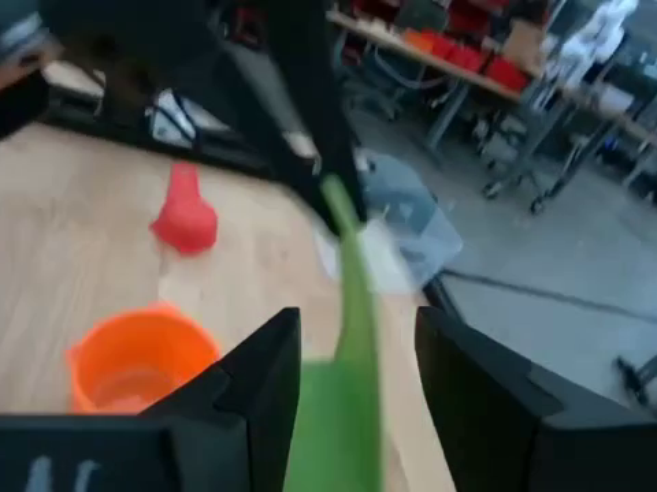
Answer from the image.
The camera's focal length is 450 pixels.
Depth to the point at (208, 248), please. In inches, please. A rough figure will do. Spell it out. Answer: seventeen inches
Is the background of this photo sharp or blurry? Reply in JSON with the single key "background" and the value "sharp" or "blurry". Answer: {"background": "blurry"}
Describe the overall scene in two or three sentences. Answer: Black gripper fingers frame a green object with a narrow upright part, above a light wooden tabletop. An orange cup-like container and a red rounded object with a narrow top stand on the table to the left. Behind it is a room with a grey floor, a long table holding red items, and wheeled furniture.
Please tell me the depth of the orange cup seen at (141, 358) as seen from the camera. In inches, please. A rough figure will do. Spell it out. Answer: eleven inches
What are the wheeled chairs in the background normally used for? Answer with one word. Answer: Sitting
